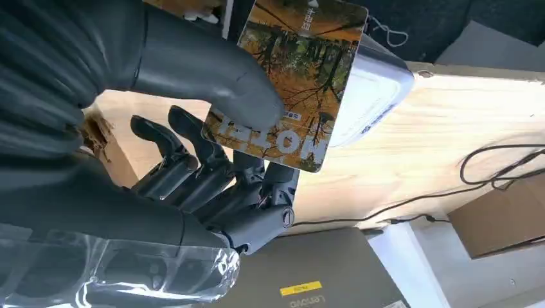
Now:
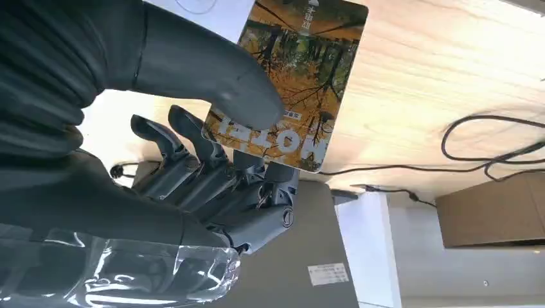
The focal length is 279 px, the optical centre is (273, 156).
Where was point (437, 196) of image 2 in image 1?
[448, 212]
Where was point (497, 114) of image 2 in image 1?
[499, 144]
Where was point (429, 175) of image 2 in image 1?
[444, 198]
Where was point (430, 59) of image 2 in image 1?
[453, 121]
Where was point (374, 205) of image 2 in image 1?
[401, 235]
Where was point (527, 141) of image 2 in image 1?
[523, 154]
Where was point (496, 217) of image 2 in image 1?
[510, 221]
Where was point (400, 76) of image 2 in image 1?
[429, 135]
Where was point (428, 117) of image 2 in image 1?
[447, 157]
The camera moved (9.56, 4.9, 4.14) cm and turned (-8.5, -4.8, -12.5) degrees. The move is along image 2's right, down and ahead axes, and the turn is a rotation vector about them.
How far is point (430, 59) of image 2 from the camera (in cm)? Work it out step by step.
Match in image 1: (453, 121)
Lens distortion: small
Without the rotation = (453, 121) rotated by (8.5, 4.8, 12.5) degrees = (501, 121)
Parallax in x = 501 - 430 = 71 px
Pixels from centre = 501 - 273 = 228 px
Depth = (focal length · move right - pixels from centre · move ahead) / parallax = (279 · 9.56 - 228 · 4.14) / 71 = (2667.24 - 943.92) / 71 = 1723.32 / 71 = 24.3 cm
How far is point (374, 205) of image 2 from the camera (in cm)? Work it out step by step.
Match in image 1: (401, 235)
Lens distortion: small
Without the rotation = (401, 235) rotated by (8.5, 4.8, 12.5) degrees = (409, 222)
Parallax in x = 409 - 374 = 35 px
Pixels from centre = 409 - 273 = 136 px
Depth = (focal length · move right - pixels from centre · move ahead) / parallax = (279 · 9.56 - 136 · 4.14) / 35 = (2667.24 - 563.04) / 35 = 2104.2 / 35 = 60.1 cm
